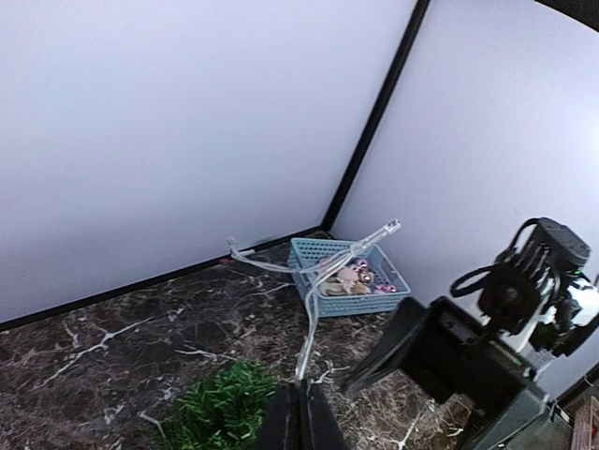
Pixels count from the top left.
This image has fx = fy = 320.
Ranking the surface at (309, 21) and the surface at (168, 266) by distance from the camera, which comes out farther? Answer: surface at (168, 266)
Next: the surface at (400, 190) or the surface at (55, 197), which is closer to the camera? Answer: surface at (55, 197)
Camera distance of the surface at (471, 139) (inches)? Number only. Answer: 30.2
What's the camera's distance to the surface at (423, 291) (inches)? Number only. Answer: 37.5
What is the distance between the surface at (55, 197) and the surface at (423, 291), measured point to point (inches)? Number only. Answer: 39.1
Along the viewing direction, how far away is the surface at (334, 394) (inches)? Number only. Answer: 22.7
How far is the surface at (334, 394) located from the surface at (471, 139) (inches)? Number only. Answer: 28.7
